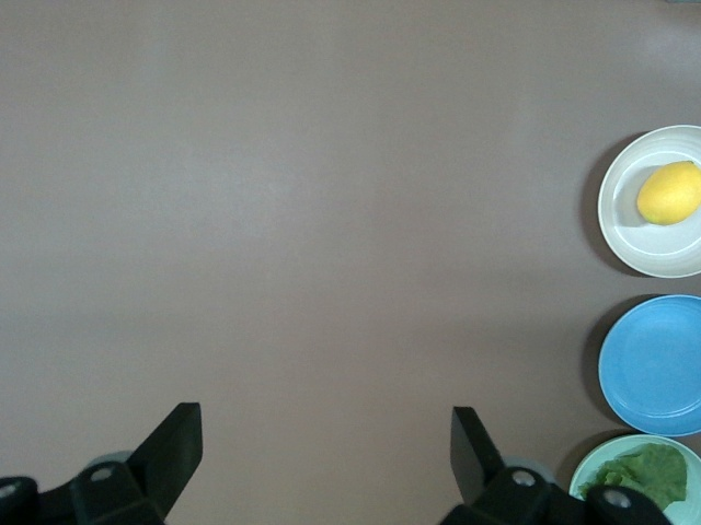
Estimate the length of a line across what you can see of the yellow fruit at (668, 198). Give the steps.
Real size ≈ 7.4 cm
Endpoints: (668, 164), (668, 224)
Size in the image = 224 − 164 = 60 px
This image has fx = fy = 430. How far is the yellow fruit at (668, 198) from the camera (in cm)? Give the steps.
Depth = focal length × real size ÷ size in the image = 430 × 7.4 ÷ 60 = 53.0 cm
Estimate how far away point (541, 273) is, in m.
0.589
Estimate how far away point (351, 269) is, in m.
0.603
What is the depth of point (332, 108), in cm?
58.4
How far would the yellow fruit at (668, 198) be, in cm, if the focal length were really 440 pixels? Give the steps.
Depth = focal length × real size ÷ size in the image = 440 × 7.4 ÷ 60 = 54.3 cm
